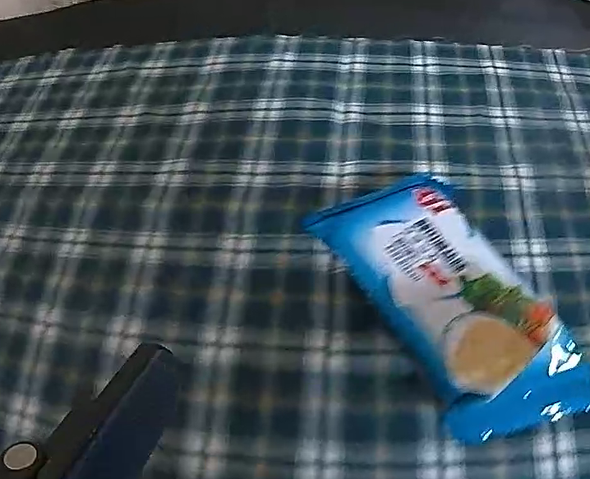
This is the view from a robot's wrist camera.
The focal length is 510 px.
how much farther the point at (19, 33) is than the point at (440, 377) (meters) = 0.18
